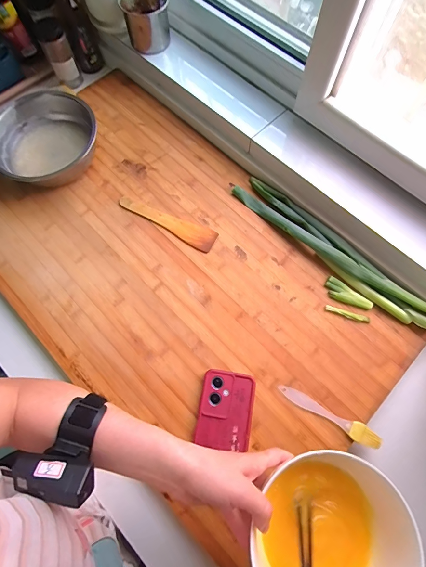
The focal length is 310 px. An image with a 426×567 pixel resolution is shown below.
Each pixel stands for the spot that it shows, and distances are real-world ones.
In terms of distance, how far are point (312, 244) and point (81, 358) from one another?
43.3 centimetres

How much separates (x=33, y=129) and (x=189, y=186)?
1.052 feet

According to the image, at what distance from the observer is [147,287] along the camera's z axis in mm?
538

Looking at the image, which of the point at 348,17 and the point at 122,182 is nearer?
the point at 348,17

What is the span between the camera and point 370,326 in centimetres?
51.4

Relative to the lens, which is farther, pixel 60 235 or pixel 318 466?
pixel 60 235

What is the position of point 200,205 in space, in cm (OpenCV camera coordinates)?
(-2.3, -14.9, 59.3)

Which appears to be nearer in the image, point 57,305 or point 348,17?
point 348,17

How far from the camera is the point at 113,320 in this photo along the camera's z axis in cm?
52.2

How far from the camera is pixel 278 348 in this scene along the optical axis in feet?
1.652

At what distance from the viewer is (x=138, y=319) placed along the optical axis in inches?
20.50

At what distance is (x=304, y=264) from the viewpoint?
556 mm

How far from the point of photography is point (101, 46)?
66.0 centimetres

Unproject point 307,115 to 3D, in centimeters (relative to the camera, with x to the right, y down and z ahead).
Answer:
(17.5, -31.1, 57.7)

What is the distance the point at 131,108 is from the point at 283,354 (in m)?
0.595

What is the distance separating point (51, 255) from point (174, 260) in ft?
0.749

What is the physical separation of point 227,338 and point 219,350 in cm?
2.2

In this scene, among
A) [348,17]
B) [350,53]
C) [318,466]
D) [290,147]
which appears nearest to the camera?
[318,466]

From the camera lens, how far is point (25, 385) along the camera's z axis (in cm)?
33.2

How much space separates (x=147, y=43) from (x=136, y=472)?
0.764m

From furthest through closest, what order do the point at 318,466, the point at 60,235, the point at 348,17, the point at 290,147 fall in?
the point at 290,147 → the point at 60,235 → the point at 348,17 → the point at 318,466

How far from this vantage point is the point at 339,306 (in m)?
0.525

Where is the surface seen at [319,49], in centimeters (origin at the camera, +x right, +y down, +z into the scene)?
(15.7, -34.6, 45.9)
